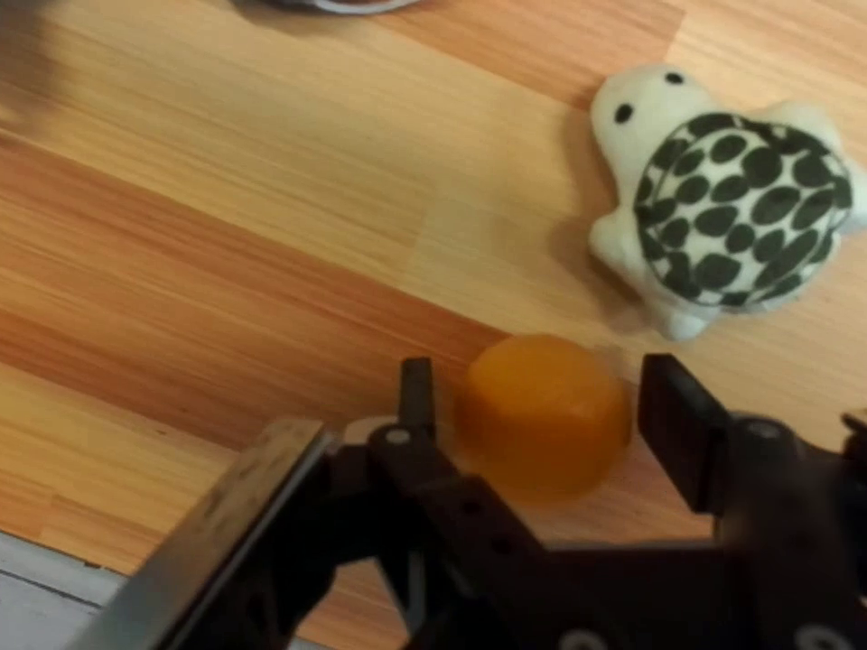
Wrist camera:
(1) What would you say the width of the spotted plush turtle is in millimetres? No need to be exact. Number only.
Solution: 66
